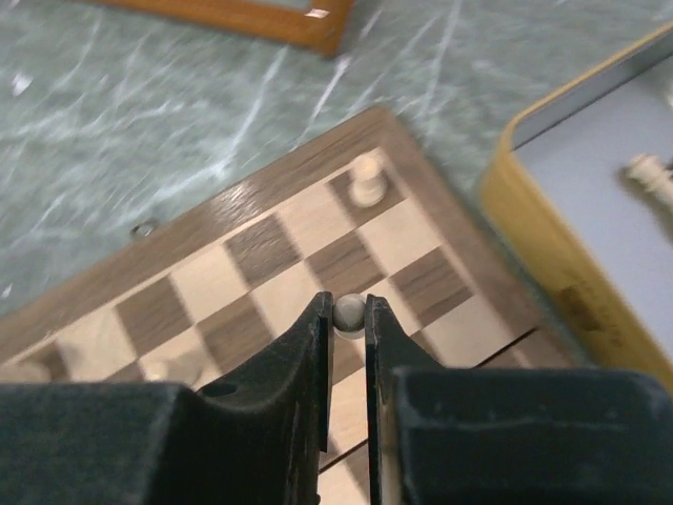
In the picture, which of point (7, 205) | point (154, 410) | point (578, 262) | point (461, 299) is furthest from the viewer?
point (7, 205)

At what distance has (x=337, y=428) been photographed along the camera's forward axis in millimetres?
207

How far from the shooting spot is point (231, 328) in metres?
0.23

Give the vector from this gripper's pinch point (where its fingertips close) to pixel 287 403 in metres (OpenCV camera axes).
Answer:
(-0.013, 0.005, -0.079)

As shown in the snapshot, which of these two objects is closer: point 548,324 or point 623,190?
point 548,324

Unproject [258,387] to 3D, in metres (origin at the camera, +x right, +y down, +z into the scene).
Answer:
(-0.013, 0.023, 0.078)

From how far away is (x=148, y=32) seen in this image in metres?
0.31

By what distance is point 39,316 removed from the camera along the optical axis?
23.6 centimetres

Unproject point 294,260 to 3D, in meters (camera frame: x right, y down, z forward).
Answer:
(-0.020, 0.004, 0.231)

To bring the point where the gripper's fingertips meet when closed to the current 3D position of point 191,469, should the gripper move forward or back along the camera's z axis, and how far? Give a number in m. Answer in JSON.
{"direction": "back", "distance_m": 0.106}

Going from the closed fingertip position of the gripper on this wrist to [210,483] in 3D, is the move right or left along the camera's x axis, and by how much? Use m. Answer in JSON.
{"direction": "left", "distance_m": 0.019}

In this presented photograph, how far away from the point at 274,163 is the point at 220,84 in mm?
84

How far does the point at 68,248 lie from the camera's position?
271 mm

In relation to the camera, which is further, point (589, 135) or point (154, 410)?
point (589, 135)

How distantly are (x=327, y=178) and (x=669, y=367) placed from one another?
0.18 metres

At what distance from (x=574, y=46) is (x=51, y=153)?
334 millimetres

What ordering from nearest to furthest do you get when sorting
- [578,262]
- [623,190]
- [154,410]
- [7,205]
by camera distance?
[154,410] → [578,262] → [623,190] → [7,205]

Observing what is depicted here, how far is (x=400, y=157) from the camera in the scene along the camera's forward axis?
24.1cm

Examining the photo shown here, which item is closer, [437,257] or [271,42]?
[437,257]

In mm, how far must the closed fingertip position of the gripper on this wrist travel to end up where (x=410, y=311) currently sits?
76

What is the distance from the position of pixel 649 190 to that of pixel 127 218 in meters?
0.30

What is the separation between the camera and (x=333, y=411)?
0.687 ft

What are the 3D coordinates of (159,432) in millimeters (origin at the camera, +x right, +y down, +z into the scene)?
(-14, 14, 37)

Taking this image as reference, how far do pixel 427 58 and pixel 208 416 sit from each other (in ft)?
0.94

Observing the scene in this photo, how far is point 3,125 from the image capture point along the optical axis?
0.30 m

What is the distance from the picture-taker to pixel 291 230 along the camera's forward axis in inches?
9.27

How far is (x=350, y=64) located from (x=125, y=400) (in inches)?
11.27
